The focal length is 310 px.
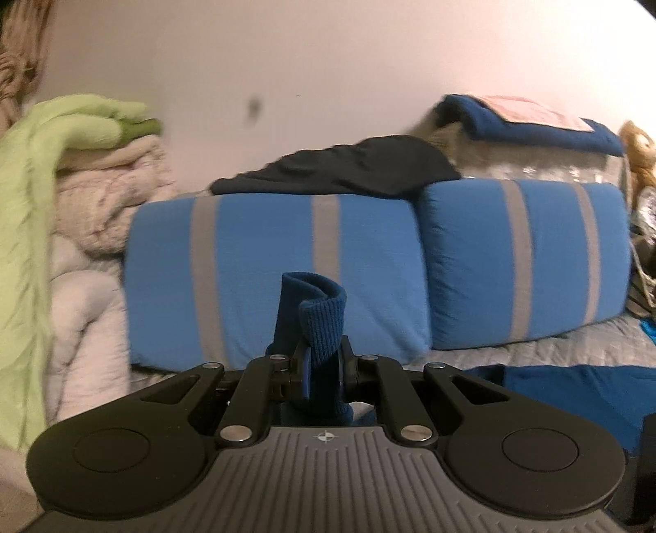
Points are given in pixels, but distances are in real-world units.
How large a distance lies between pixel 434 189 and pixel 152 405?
1.815 ft

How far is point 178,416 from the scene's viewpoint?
2.44 inches

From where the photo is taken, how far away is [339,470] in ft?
0.162

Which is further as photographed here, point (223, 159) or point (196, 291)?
point (223, 159)

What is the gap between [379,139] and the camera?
0.631m

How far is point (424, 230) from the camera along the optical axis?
0.539 meters

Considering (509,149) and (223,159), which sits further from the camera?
(223,159)

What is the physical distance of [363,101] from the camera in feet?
2.376

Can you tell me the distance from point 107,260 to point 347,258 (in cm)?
47.9

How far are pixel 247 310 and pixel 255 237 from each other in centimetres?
12.3

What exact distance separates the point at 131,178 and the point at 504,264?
76.7cm

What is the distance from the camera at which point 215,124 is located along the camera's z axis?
75.5 cm

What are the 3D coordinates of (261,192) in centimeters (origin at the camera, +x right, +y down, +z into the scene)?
(-11.2, -14.6, 51.9)

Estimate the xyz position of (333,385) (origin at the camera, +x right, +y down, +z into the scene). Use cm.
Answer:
(0.4, 4.9, 12.8)

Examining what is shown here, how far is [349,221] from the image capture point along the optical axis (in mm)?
510

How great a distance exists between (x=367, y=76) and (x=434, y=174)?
1.306ft

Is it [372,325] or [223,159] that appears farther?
[223,159]

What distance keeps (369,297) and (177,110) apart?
776 mm

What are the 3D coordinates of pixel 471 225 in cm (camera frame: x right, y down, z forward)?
(26.7, -9.0, 50.1)

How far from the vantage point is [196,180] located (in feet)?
2.686

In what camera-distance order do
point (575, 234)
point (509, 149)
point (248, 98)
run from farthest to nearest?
point (248, 98) → point (509, 149) → point (575, 234)

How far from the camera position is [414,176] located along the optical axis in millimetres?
535

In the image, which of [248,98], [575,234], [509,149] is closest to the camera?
[575,234]
